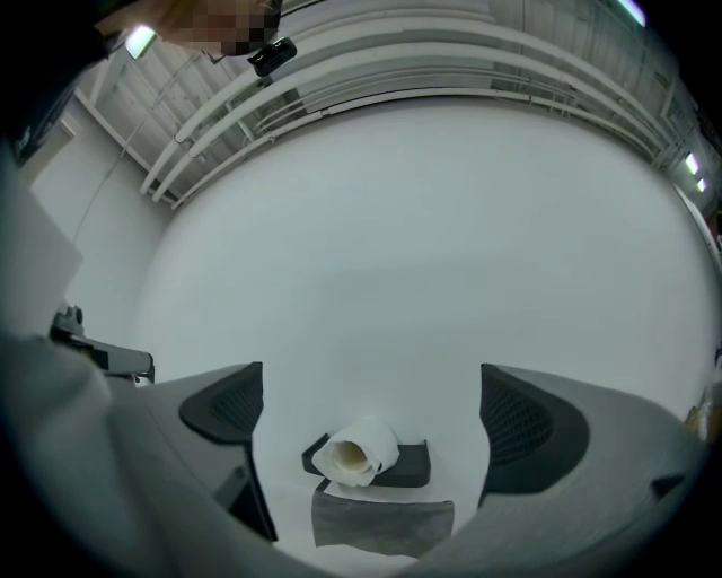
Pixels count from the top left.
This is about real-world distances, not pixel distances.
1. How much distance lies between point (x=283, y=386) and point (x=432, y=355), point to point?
29.2 centimeters.
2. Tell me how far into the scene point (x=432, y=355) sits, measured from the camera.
25.9 centimeters.
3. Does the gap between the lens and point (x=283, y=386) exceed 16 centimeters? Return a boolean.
True
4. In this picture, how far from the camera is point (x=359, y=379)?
27.1 centimeters.
